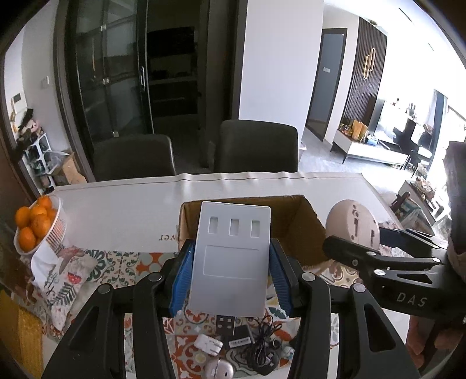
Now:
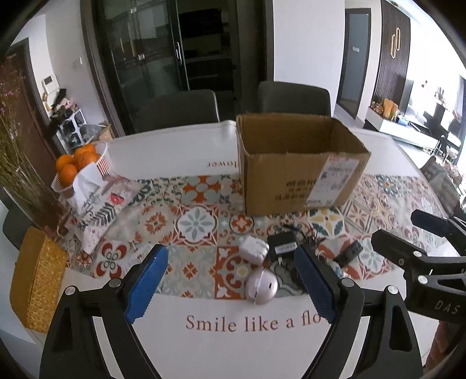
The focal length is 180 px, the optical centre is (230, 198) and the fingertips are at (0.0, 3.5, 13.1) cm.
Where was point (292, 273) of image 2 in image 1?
[247, 359]
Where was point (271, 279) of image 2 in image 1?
[227, 369]
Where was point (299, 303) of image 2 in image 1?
out of view
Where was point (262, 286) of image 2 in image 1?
[219, 375]
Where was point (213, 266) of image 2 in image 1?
[173, 353]
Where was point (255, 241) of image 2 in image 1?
[208, 340]
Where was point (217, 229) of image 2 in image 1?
[172, 318]
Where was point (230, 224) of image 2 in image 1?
[185, 312]
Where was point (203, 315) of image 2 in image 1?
out of view
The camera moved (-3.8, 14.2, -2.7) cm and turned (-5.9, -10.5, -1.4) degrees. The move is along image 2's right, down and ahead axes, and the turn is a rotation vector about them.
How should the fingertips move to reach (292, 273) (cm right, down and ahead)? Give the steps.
Match in image 1: (247, 359)
Lens distortion: too large to triangulate
Estimated depth ≈ 27.2 cm
Right of the camera ≈ 10.4 cm
Down from the camera ≈ 12.8 cm
Offset = (right, down, depth) − fingertips = (10.4, 12.8, 27.2) − (0.0, 3.5, 13.1) = (10.4, 9.3, 14.1) cm
Would the fingertips close on that exact spot? no
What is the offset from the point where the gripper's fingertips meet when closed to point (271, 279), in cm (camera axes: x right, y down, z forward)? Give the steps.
Match in image 1: (227, 369)
Lens distortion: too large to triangulate
Estimated depth ≈ 25.3 cm
Right of the camera ≈ 6.3 cm
Down from the camera ≈ 12.6 cm
Offset = (right, down, depth) − fingertips = (6.3, 12.6, 25.3) − (0.0, 3.5, 13.1) = (6.3, 9.1, 12.2) cm
Would the fingertips close on that exact spot? no
